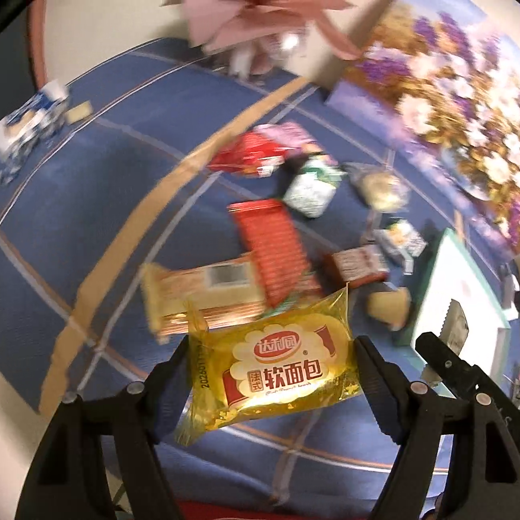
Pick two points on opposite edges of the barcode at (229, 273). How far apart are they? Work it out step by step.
Physical span ~ 3.2 cm
Endpoints: (208, 275), (246, 273)
Apparent span = sqrt((246 - 208)**2 + (275 - 273)**2) = 38 px
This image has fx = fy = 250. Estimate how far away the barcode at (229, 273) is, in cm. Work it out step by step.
Depth = focal length * physical span / apparent span = 250 * 3.2 / 38 = 21.1 cm
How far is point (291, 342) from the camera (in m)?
0.10
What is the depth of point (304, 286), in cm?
23.5
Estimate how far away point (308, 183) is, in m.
0.25
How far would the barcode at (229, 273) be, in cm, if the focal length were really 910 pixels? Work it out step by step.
Depth = focal length * physical span / apparent span = 910 * 3.2 / 38 = 76.6 cm
